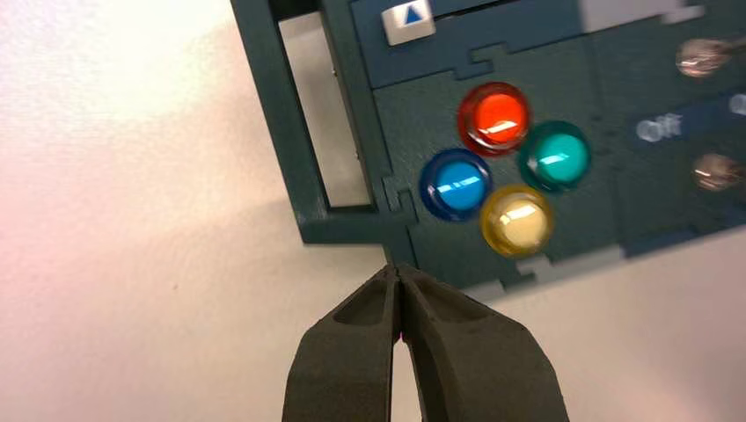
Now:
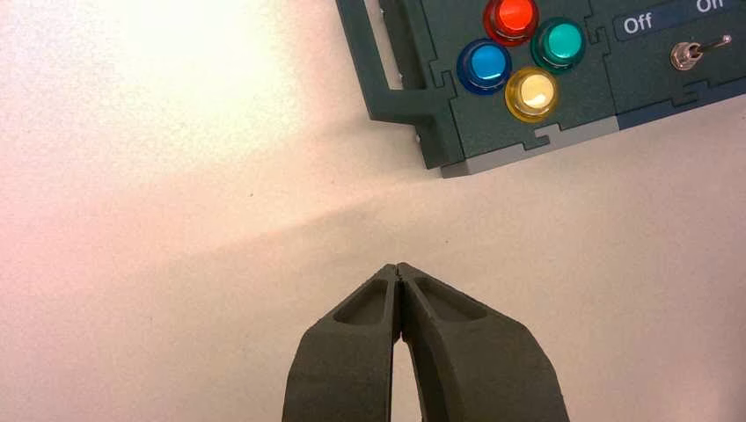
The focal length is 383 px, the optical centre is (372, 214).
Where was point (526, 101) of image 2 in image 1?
[508, 231]
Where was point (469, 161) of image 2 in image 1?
hidden
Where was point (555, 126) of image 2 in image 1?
[544, 259]
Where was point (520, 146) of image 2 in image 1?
[498, 284]
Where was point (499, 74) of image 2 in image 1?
[474, 196]
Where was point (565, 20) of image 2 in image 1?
[565, 124]
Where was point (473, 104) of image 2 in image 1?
[439, 232]
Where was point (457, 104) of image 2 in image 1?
[418, 231]
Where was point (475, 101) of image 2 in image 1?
[441, 229]
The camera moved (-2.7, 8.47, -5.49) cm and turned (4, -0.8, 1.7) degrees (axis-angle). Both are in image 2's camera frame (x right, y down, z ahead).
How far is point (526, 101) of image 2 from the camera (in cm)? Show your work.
Same point in image 1: (508, 231)
Lens distortion: small
Corrected for the turn = (508, 231) rotated by (-4, 0.8, -1.7) degrees = (516, 254)
Disparity in y = 254 - 101 = 153 px
Pixels from centre = 254 - 214 = 40 px
Depth = (focal length · move down - pixels from centre · move ahead) / disparity = (383 · 8.47 - 40 · (-5.49)) / 153 = (3244.01 - (-219.6)) / 153 = 3463.61 / 153 = 22.6 cm
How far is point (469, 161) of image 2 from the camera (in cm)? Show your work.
Same point in image 1: hidden, so can't triangulate
Depth by eye ≈ 22.9 cm
